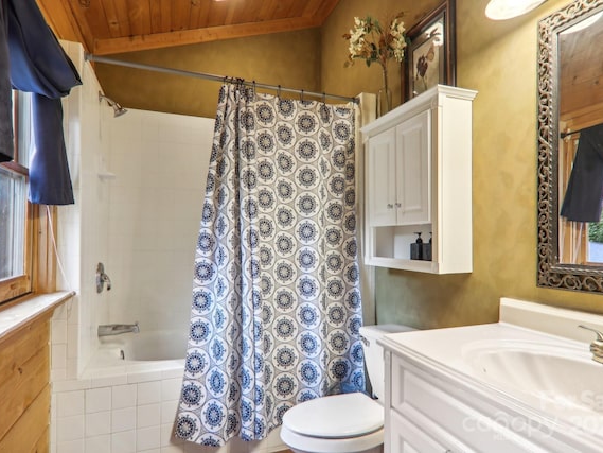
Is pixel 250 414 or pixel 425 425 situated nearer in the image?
pixel 425 425

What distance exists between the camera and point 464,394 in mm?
834

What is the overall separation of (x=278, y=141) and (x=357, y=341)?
1.22 metres

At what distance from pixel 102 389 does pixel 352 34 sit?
7.08ft

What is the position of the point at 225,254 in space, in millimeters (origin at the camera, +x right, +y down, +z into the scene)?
(-390, 141, 1920)

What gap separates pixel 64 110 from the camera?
1734 millimetres

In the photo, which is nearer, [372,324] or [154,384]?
[154,384]

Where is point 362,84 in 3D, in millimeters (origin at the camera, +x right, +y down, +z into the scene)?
(423, -973, 2539)

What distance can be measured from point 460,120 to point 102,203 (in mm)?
2135

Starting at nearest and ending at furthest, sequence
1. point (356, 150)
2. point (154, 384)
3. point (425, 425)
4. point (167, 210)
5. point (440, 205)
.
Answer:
point (425, 425) → point (440, 205) → point (154, 384) → point (356, 150) → point (167, 210)

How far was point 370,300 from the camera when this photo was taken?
2.25 meters

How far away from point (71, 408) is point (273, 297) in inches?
41.2

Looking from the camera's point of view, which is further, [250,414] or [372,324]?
[372,324]

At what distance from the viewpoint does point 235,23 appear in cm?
299

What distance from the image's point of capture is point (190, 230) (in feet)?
9.56

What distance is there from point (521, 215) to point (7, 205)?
1.88 metres

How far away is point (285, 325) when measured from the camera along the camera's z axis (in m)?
2.04

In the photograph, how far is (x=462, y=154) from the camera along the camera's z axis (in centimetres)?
153

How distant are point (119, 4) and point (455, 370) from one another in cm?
271

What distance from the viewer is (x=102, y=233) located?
2447 mm

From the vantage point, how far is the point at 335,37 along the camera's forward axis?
300 cm

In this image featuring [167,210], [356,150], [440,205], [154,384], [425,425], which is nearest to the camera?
[425,425]

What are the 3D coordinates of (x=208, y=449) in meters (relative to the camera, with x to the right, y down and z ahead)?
(-0.48, 1.15, 1.94)
